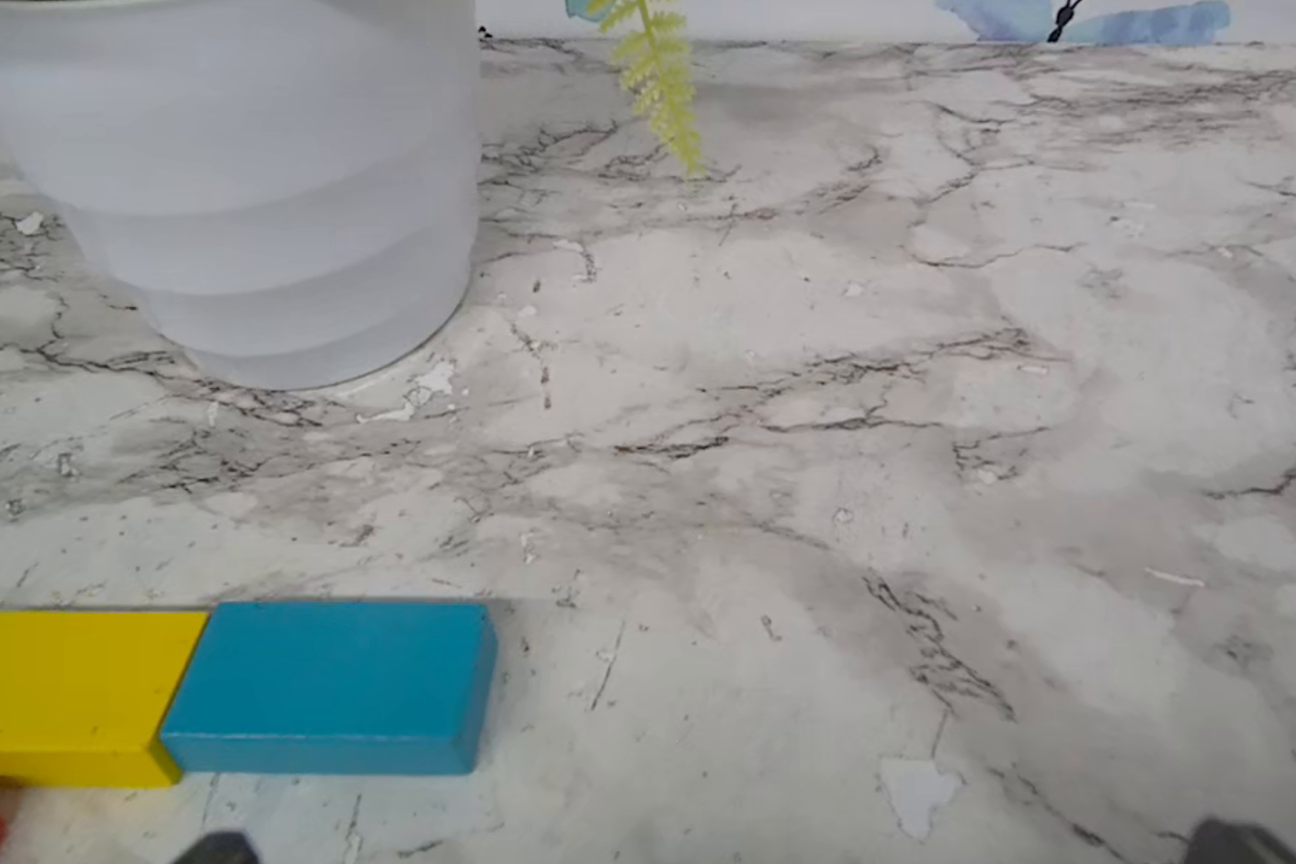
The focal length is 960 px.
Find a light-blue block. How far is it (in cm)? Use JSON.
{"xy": [324, 687], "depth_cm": 19.2}
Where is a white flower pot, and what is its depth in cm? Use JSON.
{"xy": [239, 130], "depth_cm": 20.6}
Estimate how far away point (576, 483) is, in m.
0.249
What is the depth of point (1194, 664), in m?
0.209
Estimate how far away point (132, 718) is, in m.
0.189
